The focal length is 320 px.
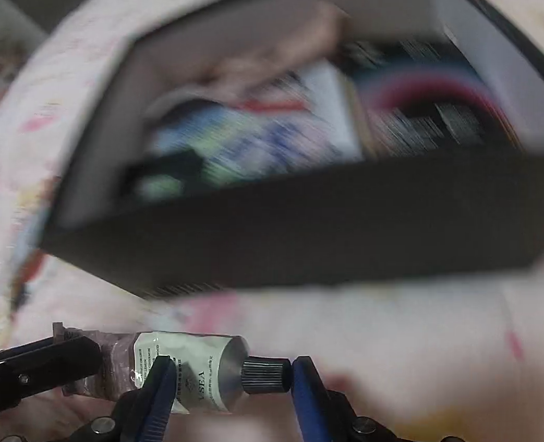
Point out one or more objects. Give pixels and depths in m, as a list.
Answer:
- black ribbed cap [266,375]: 0.106 m

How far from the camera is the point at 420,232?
12.9 centimetres

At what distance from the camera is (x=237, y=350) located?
0.377ft

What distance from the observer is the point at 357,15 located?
0.828 feet

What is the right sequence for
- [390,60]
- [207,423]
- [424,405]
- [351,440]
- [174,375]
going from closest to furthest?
[351,440], [174,375], [424,405], [207,423], [390,60]

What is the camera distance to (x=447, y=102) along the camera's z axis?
7.34 inches

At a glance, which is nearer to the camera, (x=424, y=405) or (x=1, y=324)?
(x=424, y=405)

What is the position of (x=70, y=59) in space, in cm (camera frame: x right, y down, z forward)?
(-45.1, -41.3, 58.9)

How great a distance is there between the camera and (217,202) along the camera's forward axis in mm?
122

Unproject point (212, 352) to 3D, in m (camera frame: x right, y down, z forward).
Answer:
(-0.022, 0.048, 0.111)

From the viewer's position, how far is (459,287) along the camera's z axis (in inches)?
6.15

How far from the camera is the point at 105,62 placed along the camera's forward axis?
0.502m

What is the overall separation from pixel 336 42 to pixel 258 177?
198 mm

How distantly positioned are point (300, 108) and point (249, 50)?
0.396ft

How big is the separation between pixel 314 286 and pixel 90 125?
201 millimetres

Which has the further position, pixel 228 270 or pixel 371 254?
pixel 228 270

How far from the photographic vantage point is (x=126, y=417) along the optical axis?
6.8 cm

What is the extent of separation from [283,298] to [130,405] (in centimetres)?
12.1
